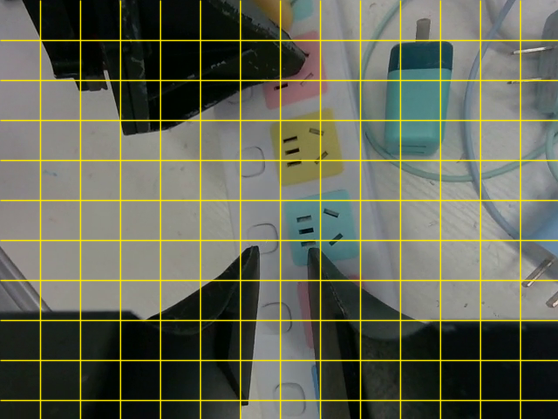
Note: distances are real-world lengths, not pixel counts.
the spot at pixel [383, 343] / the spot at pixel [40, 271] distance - 31.2 centimeters
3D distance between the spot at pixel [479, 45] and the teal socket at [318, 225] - 12.7 centimeters
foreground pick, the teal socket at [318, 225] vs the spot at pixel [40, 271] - The teal socket at [318, 225]
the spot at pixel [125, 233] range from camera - 24.6 centimeters
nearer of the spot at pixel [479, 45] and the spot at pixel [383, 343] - The spot at pixel [383, 343]
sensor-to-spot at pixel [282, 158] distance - 17.7 centimeters
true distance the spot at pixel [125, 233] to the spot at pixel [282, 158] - 14.0 centimeters
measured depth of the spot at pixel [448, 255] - 18.0 centimeters
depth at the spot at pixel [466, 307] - 17.7 centimeters
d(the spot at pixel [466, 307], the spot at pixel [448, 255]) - 2.8 centimeters
